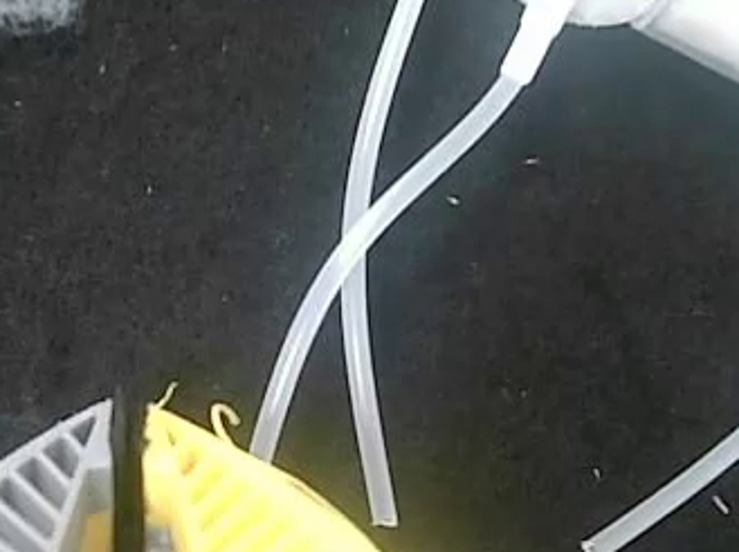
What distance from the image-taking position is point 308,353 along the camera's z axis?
14.1cm

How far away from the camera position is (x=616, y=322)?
15.0 centimetres

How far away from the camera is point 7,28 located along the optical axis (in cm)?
13.6

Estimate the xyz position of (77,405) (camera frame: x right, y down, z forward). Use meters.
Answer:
(-0.040, 0.018, 0.135)

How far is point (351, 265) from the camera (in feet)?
0.469

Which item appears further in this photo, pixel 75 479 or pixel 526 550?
pixel 526 550

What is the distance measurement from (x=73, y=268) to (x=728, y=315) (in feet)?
0.303

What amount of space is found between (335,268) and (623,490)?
0.051m

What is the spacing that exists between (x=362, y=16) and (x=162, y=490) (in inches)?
2.83

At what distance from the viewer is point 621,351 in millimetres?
150

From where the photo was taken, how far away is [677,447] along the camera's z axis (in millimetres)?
150

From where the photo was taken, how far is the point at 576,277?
150 mm

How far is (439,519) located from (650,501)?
0.098 ft

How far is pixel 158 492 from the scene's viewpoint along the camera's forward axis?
0.113 m

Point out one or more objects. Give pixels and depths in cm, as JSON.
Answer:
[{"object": "tubes", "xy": [358, 238], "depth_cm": 14.3}]

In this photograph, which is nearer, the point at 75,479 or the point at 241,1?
the point at 75,479

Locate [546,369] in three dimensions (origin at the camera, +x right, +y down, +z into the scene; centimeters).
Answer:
(2.5, 1.3, 14.8)
